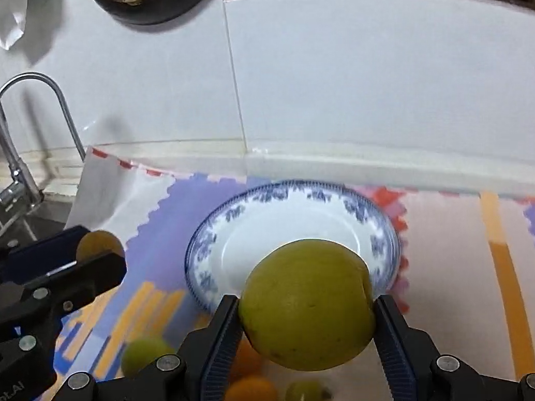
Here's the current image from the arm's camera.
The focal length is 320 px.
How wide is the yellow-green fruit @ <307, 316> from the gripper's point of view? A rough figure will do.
44 mm

